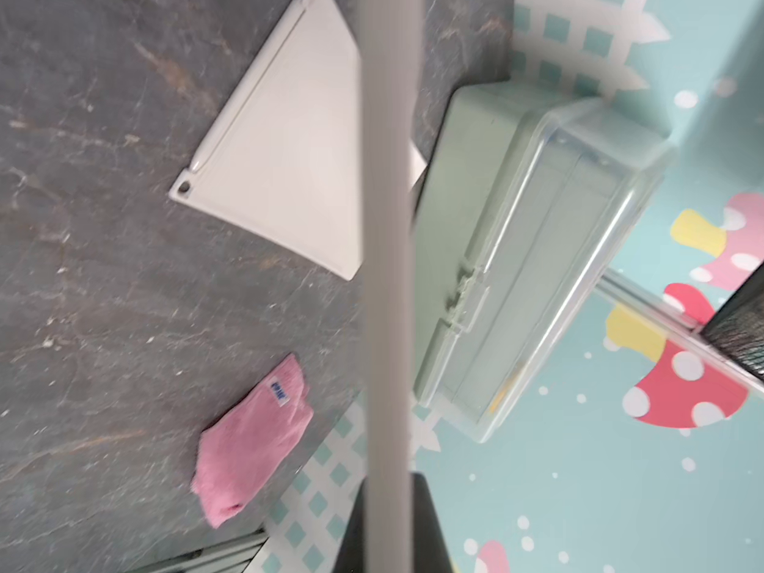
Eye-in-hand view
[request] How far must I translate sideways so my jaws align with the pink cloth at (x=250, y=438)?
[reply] left: 14.6cm
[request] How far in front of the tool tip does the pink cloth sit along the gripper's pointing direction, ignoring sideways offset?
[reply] 25.0cm
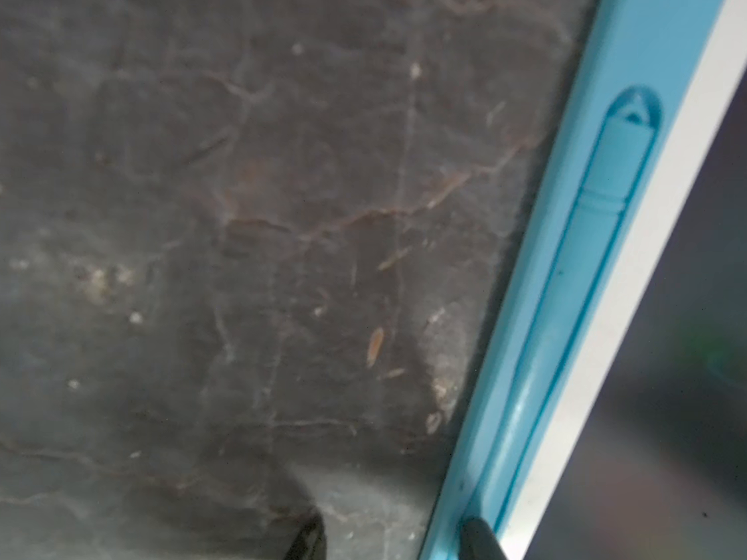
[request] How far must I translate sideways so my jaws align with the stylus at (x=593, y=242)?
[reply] right: 3.5cm
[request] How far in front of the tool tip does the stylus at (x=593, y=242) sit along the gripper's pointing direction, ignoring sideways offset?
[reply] 0.9cm
